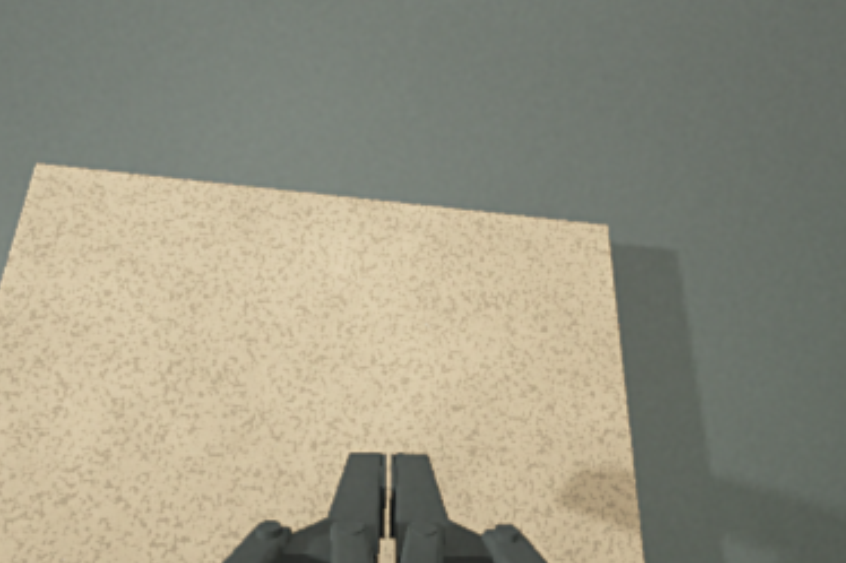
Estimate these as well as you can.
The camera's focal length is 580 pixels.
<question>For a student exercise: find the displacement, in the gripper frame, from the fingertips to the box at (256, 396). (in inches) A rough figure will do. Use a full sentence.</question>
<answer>The hand-frame displacement from the fingertips to the box is 2 inches to the left, 0 inches up and 2 inches forward.</answer>
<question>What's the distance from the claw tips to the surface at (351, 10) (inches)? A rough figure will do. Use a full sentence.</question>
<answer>The Euclidean distance from the gripper fingertips to the surface at (351, 10) is 9 inches.</answer>
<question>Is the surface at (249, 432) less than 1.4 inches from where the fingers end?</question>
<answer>no</answer>
